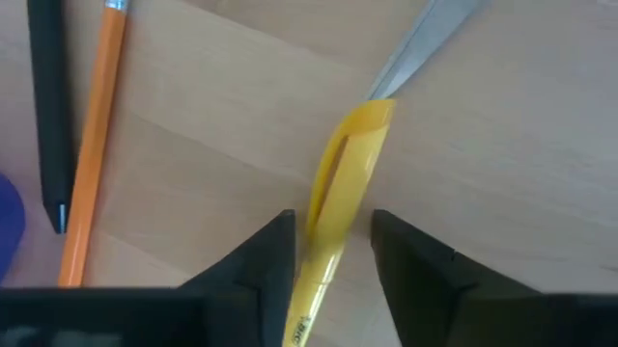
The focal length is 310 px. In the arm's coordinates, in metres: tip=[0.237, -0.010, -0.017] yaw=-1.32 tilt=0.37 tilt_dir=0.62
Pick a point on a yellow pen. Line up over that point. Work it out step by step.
Yellow pen: pixel (337, 193)
Going straight down, the gripper lands at: (339, 224)
Error right in the picture ≈ 0.000 m
Error up in the picture ≈ 0.011 m
Picture right, in the arm's axes = (cos(yaw), sin(yaw)) = (cos(-1.32), sin(-1.32)) = (0.248, -0.969)
Picture up, in the arm's axes = (-sin(yaw), cos(yaw)) = (0.969, 0.248)
Move = error right × picture right + error up × picture up = 0.000 × (0.248, -0.969) + 0.011 × (0.969, 0.248) = (0.011, 0.003) m
New position = tip + move = (0.237, -0.010) + (0.011, 0.003) = (0.248, -0.007) m
Length of the move = √(0.011² + 0.003²) = 0.011 m
Lined up before the move (within 0.02 m)? 0.011 < 0.02, so yes
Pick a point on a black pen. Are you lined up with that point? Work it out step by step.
Black pen: pixel (48, 106)
Going straight down, the gripper lands at: (339, 224)
Error right in the picture ≈ -0.106 m
Error up in the picture ≈ 0.043 m
Picture right, in the arm's axes = (cos(yaw), sin(yaw)) = (cos(-1.32), sin(-1.32)) = (0.248, -0.969)
Picture up, in the arm's axes = (-sin(yaw), cos(yaw)) = (0.969, 0.248)
Move = error right × picture right + error up × picture up = -0.106 × (0.248, -0.969) + 0.043 × (0.969, 0.248) = (0.015, 0.113) m
New position = tip + move = (0.237, -0.010) + (0.015, 0.113) = (0.252, 0.103) m
Length of the move = √(0.015² + 0.113²) = 0.114 m
Lined up (within 0.02 m)? 0.114 ≥ 0.02, so no
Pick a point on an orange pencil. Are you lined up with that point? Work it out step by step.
Orange pencil: pixel (92, 145)
Going straight down, the gripper lands at: (339, 224)
Error right in the picture ≈ -0.090 m
Error up in the picture ≈ 0.028 m
Picture right, in the arm's axes = (cos(yaw), sin(yaw)) = (cos(-1.32), sin(-1.32)) = (0.248, -0.969)
Picture up, in the arm's axes = (-sin(yaw), cos(yaw)) = (0.969, 0.248)
Move = error right × picture right + error up × picture up = -0.090 × (0.248, -0.969) + 0.028 × (0.969, 0.248) = (0.005, 0.094) m
New position = tip + move = (0.237, -0.010) + (0.005, 0.094) = (0.242, 0.084) m
Length of the move = √(0.005² + 0.094²) = 0.094 m
Lined up (within 0.02 m)? 0.094 ≥ 0.02, so no
